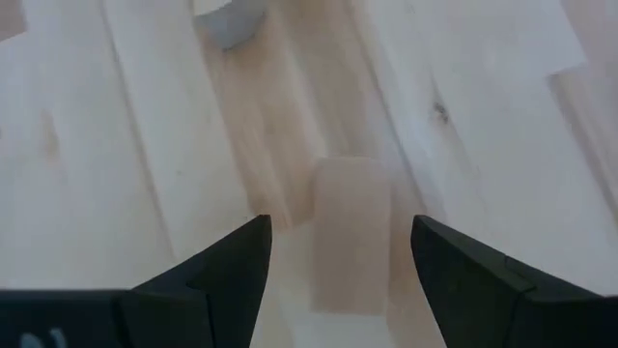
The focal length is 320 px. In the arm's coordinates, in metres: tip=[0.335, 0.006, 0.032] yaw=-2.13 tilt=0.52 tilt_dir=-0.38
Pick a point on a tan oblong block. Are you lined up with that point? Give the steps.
Tan oblong block: at (350, 235)
Where the gripper would land: (345, 228)
Gap right in the image ≈ 0.002 m
Gap up in the image ≈ -0.003 m
Image right, in the arm's axes = (cos(yaw), sin(yaw)) = (cos(-2.13), sin(-2.13)) = (-0.531, -0.848)
Image up, in the arm's axes = (-sin(yaw), cos(yaw)) = (0.848, -0.531)
Move = gap right × image right + gap up × image up = 0.002 × (-0.531, -0.848) + (-0.003) × (0.848, -0.531) = (-0.004, 0.000) m
New position = tip + move = (0.335, 0.006) + (-0.004, 0.000) = (0.331, 0.006) m
Distance to move = √((-0.004)² + 0.000²) = 0.004 m
Lined up (within 0.02 m)? 0.004 < 0.02, so yes
